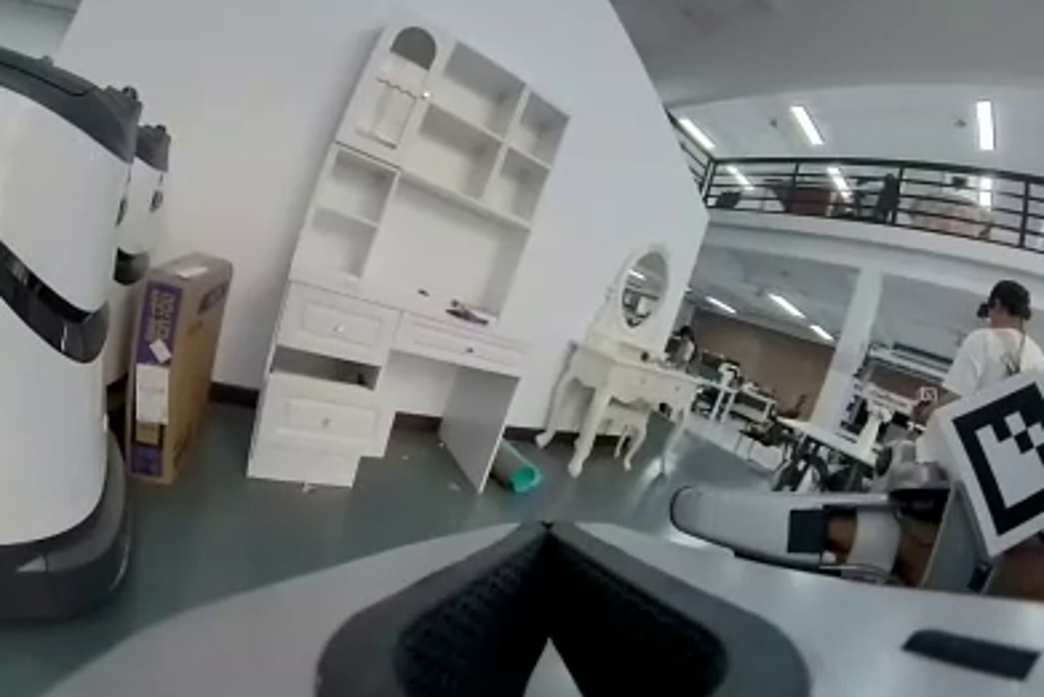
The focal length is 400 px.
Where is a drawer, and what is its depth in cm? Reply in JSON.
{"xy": [332, 324], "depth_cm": 125.6}
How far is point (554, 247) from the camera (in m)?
2.34
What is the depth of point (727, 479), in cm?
333.0
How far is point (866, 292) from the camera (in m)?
3.45
